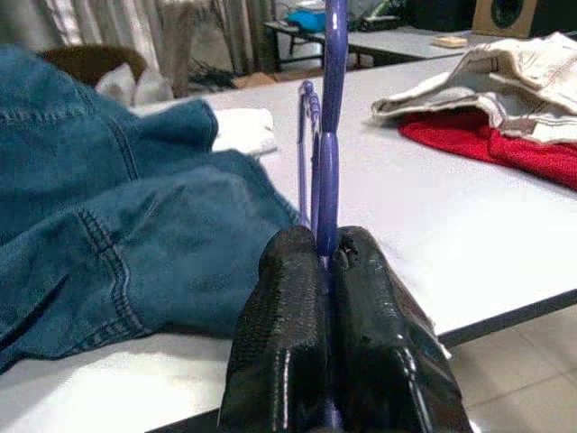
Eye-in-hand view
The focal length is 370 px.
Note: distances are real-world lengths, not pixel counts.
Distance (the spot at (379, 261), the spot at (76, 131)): 34 cm
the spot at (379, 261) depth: 7 cm
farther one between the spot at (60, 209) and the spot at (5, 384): The spot at (60, 209)
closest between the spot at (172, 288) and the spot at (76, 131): The spot at (172, 288)
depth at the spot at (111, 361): 22 cm
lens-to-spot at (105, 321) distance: 23 cm
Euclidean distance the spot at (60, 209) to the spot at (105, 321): 13 cm
